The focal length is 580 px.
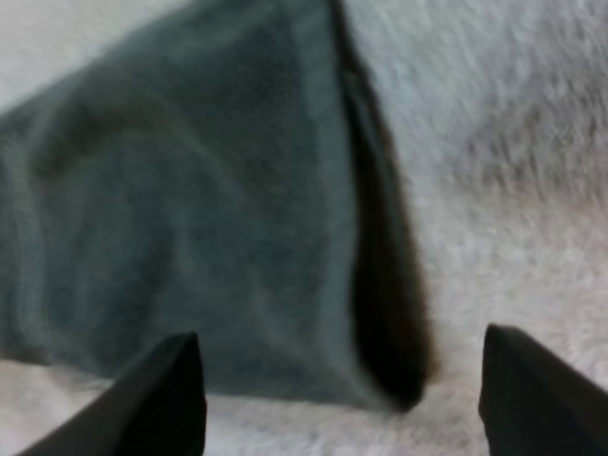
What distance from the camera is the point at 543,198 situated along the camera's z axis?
0.500 ft

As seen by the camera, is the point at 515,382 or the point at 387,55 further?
the point at 387,55

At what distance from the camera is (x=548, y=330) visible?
160mm

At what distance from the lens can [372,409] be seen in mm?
204

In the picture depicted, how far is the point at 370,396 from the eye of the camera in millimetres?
203

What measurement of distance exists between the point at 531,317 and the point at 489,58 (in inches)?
2.81

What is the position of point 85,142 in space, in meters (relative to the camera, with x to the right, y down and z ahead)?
(-0.075, -0.032, 0.195)

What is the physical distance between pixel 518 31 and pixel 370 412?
131mm

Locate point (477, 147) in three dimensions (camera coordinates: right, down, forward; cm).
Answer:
(4.6, -2.5, 15.9)

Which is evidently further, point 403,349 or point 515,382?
point 403,349

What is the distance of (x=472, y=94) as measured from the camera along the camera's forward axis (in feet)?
0.513

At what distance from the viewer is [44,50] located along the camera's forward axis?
0.270 meters

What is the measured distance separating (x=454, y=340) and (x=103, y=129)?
0.129 m

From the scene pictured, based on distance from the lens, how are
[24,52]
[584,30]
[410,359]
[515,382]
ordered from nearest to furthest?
[515,382] → [584,30] → [410,359] → [24,52]

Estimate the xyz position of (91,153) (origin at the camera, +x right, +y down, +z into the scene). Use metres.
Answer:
(-0.073, -0.028, 0.195)

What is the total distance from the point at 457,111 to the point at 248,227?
0.066 m

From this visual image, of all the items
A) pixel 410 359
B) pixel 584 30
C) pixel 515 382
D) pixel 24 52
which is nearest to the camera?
pixel 515 382

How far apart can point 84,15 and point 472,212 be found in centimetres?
18.5

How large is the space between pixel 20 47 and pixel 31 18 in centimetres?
1.7

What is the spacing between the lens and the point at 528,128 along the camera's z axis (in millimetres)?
150

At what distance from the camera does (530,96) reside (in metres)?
0.148

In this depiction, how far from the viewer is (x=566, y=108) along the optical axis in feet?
0.472

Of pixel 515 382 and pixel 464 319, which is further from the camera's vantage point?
pixel 464 319
